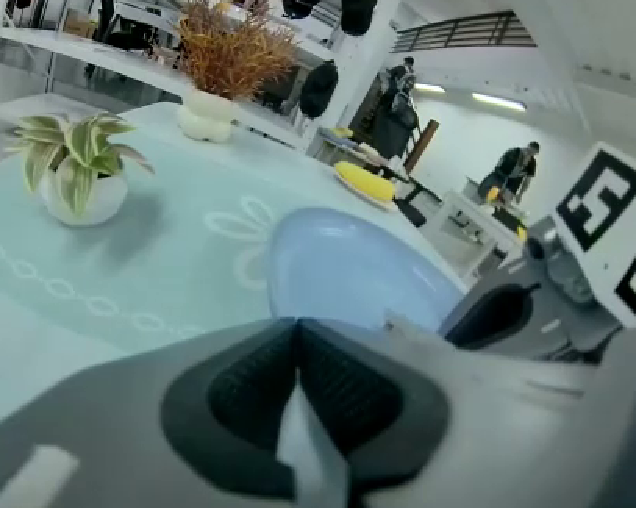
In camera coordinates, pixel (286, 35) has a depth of 28.0 cm.
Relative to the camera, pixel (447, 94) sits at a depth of 424.9 cm.
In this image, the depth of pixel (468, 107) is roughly 389.5 cm.
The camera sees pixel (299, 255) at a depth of 22.7 cm.
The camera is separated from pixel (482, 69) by 313.5 cm.
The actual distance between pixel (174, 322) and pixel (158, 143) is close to 27.1 cm.
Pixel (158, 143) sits 25.8 cm from the camera.
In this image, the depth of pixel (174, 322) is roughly 12.6 cm.
